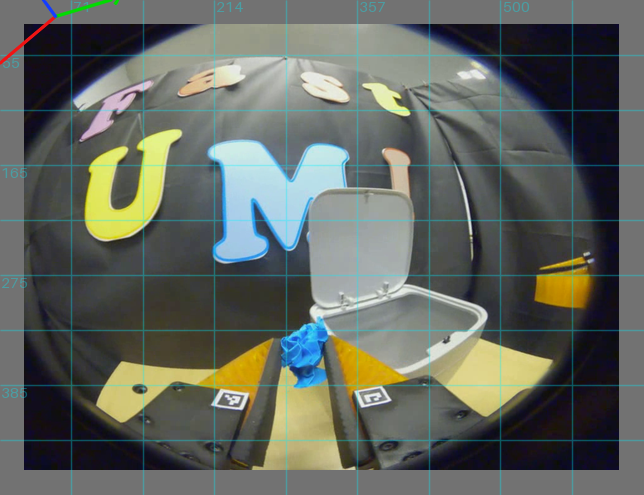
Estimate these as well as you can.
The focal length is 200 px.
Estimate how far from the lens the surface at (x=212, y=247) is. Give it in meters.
It's roughly 0.408 m from the lens.

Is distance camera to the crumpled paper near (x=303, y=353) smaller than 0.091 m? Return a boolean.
False

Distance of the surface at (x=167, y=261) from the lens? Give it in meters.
0.365 m from the camera.

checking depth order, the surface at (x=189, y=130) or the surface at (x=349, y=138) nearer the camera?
Going with the surface at (x=189, y=130).

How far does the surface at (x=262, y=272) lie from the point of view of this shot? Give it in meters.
0.454 m, roughly.

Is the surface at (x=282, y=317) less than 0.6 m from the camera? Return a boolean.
True

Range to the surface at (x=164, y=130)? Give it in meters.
Approximately 0.342 m.

